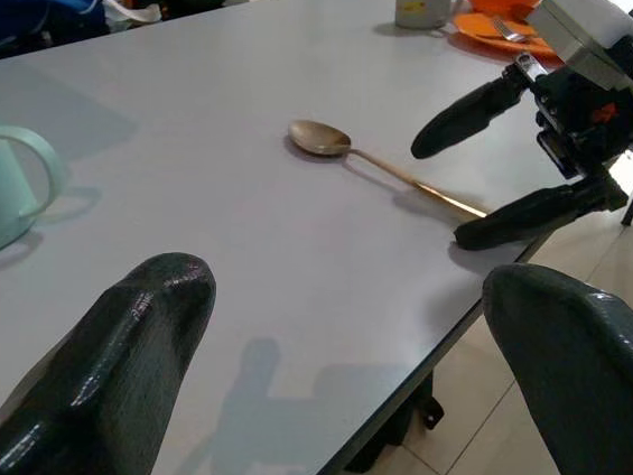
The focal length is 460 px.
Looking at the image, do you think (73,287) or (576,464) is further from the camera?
(73,287)

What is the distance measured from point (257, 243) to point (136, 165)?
144mm

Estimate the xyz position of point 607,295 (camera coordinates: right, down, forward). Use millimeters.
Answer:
(49, 10, 76)

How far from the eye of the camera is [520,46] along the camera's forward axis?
0.514 meters

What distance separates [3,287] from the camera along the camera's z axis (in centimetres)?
23.8

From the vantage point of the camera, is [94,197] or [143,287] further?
[94,197]

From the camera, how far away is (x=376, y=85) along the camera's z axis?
0.456 metres

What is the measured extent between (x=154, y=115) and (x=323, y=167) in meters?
0.190

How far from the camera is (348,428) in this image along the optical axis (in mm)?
173

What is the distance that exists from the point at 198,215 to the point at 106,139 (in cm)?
15.8

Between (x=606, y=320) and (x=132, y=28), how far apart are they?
89.1 centimetres

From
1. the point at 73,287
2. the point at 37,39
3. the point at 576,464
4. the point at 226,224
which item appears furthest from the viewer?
the point at 37,39

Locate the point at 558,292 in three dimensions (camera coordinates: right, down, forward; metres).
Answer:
(0.042, 0.010, 0.079)

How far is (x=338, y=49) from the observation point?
0.560 meters

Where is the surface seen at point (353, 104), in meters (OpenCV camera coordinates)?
(0.034, -0.122, 0.417)

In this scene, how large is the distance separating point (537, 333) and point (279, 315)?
0.490 ft

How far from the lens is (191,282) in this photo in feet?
0.286

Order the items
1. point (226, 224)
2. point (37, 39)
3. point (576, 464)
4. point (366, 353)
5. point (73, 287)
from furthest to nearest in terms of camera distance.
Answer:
point (37, 39) > point (226, 224) > point (73, 287) > point (366, 353) > point (576, 464)

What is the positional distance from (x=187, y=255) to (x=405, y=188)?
0.230m

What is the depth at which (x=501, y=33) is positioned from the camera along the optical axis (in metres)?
0.567

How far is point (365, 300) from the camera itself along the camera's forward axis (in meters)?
0.227

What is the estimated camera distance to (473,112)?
27.9 cm
